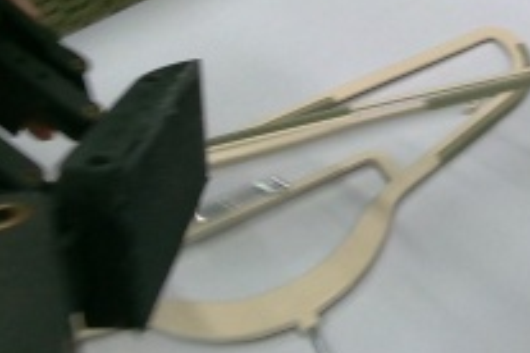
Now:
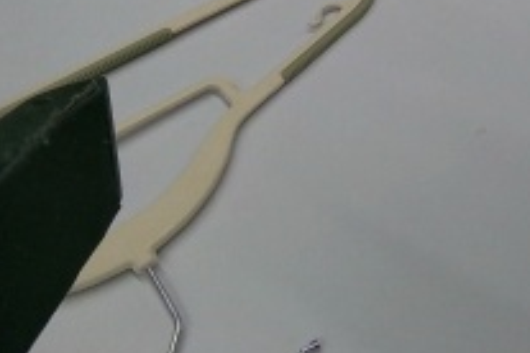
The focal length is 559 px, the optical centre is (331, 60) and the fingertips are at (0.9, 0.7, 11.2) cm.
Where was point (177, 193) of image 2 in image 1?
[340, 260]
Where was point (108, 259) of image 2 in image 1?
[278, 315]
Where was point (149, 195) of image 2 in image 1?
[314, 258]
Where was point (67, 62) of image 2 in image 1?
[242, 119]
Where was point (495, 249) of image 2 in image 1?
out of view
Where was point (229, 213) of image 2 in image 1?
[382, 288]
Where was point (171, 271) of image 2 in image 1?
[331, 335]
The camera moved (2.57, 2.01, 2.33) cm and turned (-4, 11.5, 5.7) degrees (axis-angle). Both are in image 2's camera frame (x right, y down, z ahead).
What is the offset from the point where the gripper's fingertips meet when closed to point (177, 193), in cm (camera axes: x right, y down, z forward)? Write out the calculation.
Same point in image 1: (340, 260)
Lens distortion: small
With the camera's turn undone = (340, 260) rotated by (4, -11.5, -5.7) degrees = (246, 223)
Disparity in x = 246 - 177 = 69 px
Pixels from centre = 246 - 331 = -85 px
Depth = (focal length * move right - pixels from centre * move ahead) / disparity = (559 * 2.57 - (-85) * 2.33) / 69 = (1436.63 - (-198.05)) / 69 = 1634.68 / 69 = 23.7 cm
Right of the camera = (x - centre x) * depth / focal length = (177 - 331) * 23.7 / 559 = -6.5 cm
Down from the camera = (y - centre y) * depth / focal length = (193 - 60) * 23.7 / 559 = 5.6 cm
From the fingertips = (right, down, depth) - fingertips = (-6.5, 5.6, 23.7) - (0.9, 0.7, 11.2) = (-7.4, 4.9, 12.5) cm
Would closing now pinch that exact spot? no
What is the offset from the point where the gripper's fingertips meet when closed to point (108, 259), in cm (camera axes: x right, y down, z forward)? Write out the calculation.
Same point in image 1: (278, 315)
Lens distortion: small
With the camera's turn undone = (278, 315) rotated by (4, -11.5, -5.7) degrees = (189, 287)
Disparity in x = 189 - 108 = 81 px
Pixels from centre = 189 - 331 = -142 px
Depth = (focal length * move right - pixels from centre * move ahead) / disparity = (559 * 2.57 - (-142) * 2.33) / 81 = (1436.63 - (-330.86)) / 81 = 1767.49 / 81 = 21.8 cm
Right of the camera = (x - centre x) * depth / focal length = (108 - 331) * 21.8 / 559 = -8.7 cm
Down from the camera = (y - centre y) * depth / focal length = (259 - 60) * 21.8 / 559 = 7.8 cm
From the fingertips = (right, down, depth) - fingertips = (-8.7, 7.8, 21.8) - (0.9, 0.7, 11.2) = (-9.6, 7.1, 10.6) cm
Would closing now pinch that exact spot? no
